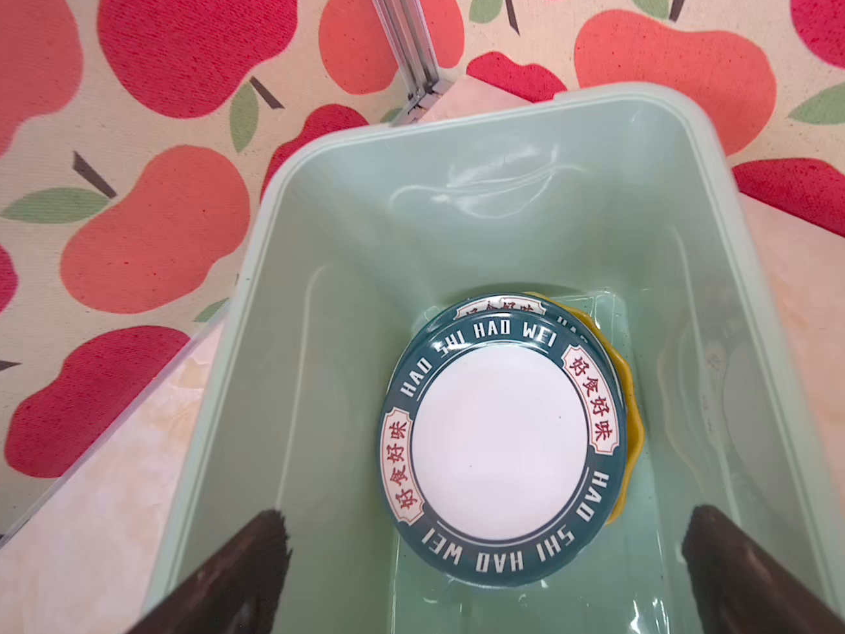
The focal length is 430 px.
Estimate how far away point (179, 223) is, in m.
0.460
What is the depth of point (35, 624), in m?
0.368
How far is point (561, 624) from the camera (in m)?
0.298
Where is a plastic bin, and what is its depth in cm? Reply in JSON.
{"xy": [575, 198], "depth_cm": 30.5}
